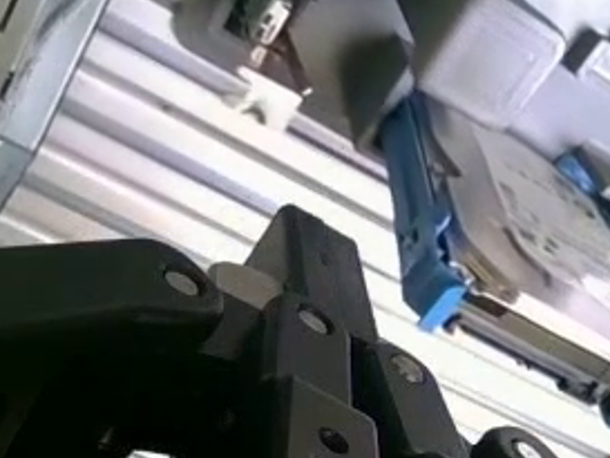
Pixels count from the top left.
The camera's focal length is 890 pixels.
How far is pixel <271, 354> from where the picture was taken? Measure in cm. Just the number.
10.4
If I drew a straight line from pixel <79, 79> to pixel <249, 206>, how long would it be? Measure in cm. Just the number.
9.0
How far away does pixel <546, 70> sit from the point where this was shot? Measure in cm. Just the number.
21.9
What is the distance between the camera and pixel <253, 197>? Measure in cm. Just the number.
39.2
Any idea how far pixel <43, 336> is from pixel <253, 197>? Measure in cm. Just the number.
30.7
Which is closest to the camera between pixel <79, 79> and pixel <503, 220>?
pixel <503, 220>
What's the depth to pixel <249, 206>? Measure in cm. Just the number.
39.4
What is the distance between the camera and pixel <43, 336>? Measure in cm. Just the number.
8.7
